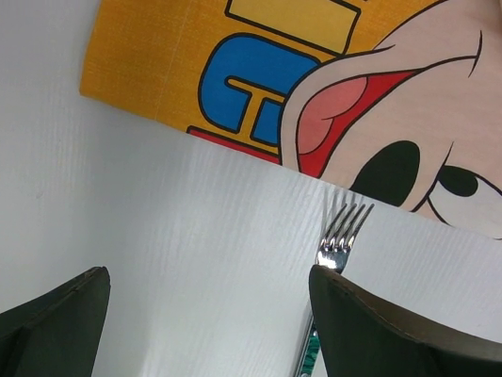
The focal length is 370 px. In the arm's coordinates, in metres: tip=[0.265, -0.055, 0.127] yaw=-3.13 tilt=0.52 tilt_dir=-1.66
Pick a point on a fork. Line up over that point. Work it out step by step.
Fork: pixel (342, 240)
Where the gripper would land: (200, 198)
Gap right in the image ≈ 0.104 m
Gap up in the image ≈ -0.034 m
Image right, in the arm's axes = (cos(yaw), sin(yaw)) = (cos(-3.13), sin(-3.13)) = (-1.000, -0.012)
Image up, in the arm's axes = (-sin(yaw), cos(yaw)) = (0.012, -1.000)
Move = gap right × image right + gap up × image up = 0.104 × (-1.000, -0.012) + (-0.034) × (0.012, -1.000) = (-0.104, 0.033) m
New position = tip + move = (0.265, -0.055) + (-0.104, 0.033) = (0.161, -0.022) m
Length of the move = √((-0.104)² + 0.033²) = 0.109 m
Lined up to begin with (within 0.02 m)? 0.109 ≥ 0.02, so no
